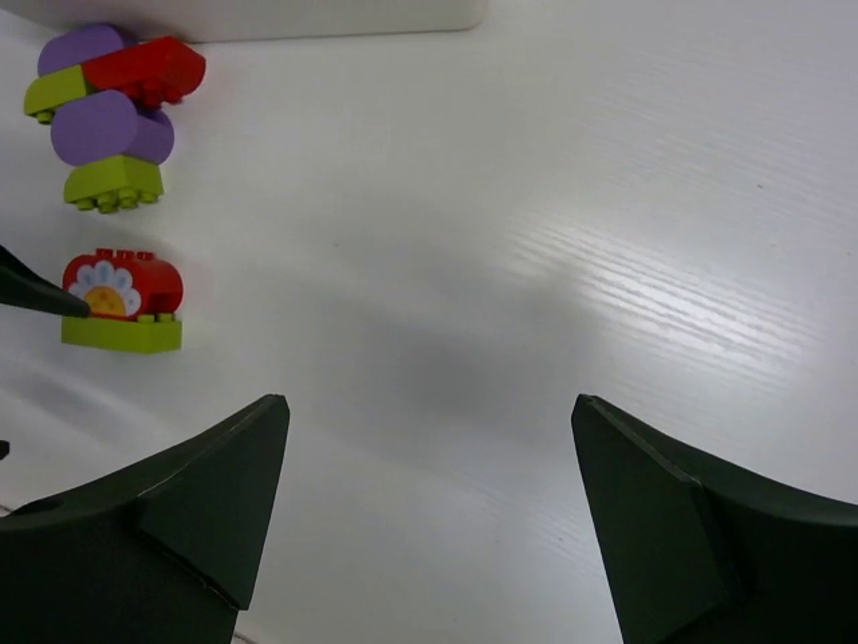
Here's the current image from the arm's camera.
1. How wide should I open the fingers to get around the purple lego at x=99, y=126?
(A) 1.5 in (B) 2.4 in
(A) 1.5 in
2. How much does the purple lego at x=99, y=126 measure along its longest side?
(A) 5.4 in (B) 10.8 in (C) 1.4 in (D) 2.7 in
(D) 2.7 in
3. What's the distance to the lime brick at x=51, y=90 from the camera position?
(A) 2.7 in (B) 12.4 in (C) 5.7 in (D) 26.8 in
(B) 12.4 in
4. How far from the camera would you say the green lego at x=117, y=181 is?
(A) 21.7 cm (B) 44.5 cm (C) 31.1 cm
(C) 31.1 cm
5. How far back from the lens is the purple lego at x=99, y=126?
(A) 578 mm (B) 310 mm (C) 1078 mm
(B) 310 mm
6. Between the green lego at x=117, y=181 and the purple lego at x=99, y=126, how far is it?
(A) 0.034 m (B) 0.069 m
(A) 0.034 m
